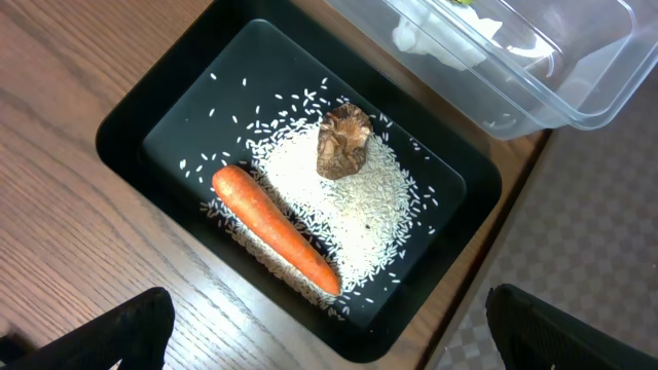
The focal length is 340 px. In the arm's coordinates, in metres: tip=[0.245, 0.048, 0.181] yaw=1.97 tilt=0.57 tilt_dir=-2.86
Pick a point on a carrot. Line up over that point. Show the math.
Carrot: pixel (241, 193)
Spot straight below the gripper: (312, 250)
Gap right in the image ≈ -0.055 m
Gap up in the image ≈ 0.044 m
Image right, in the arm's axes = (cos(yaw), sin(yaw)) = (cos(1.97), sin(1.97)) = (-0.389, 0.921)
Image up, in the arm's axes = (-sin(yaw), cos(yaw)) = (-0.921, -0.389)
Move = gap right × image right + gap up × image up = -0.055 × (-0.389, 0.921) + 0.044 × (-0.921, -0.389) = (-0.019, -0.068) m
Goal = tip + move = (0.245, 0.048) + (-0.019, -0.068) = (0.226, -0.020) m
Length of the move = √((-0.019)² + (-0.068)²) = 0.071 m
Lined up to begin with (within 0.02 m)? 0.071 ≥ 0.02, so no
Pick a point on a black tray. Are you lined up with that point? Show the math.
Black tray: pixel (254, 41)
Spot straight below the gripper: (312, 250)
Gap right in the image ≈ -0.055 m
Gap up in the image ≈ 0.182 m
Image right, in the arm's axes = (cos(yaw), sin(yaw)) = (cos(1.97), sin(1.97)) = (-0.389, 0.921)
Image up, in the arm's axes = (-sin(yaw), cos(yaw)) = (-0.921, -0.389)
Move = gap right × image right + gap up × image up = -0.055 × (-0.389, 0.921) + 0.182 × (-0.921, -0.389) = (-0.146, -0.121) m
Goal = tip + move = (0.245, 0.048) + (-0.146, -0.121) = (0.099, -0.073) m
Length of the move = √((-0.146)² + (-0.121)²) = 0.190 m
Lined up (within 0.02 m)? 0.190 ≥ 0.02, so no
